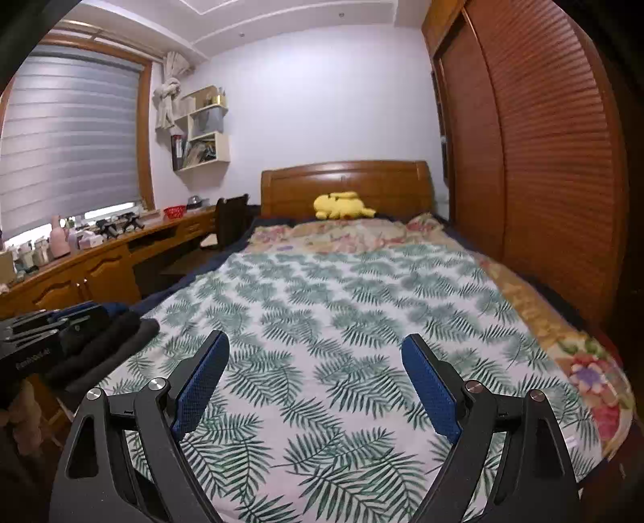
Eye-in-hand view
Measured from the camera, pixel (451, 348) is 45 centimetres away.
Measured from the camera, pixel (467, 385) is 7 centimetres away.
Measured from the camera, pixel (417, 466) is 22 centimetres away.
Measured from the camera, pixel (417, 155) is 181 centimetres away.
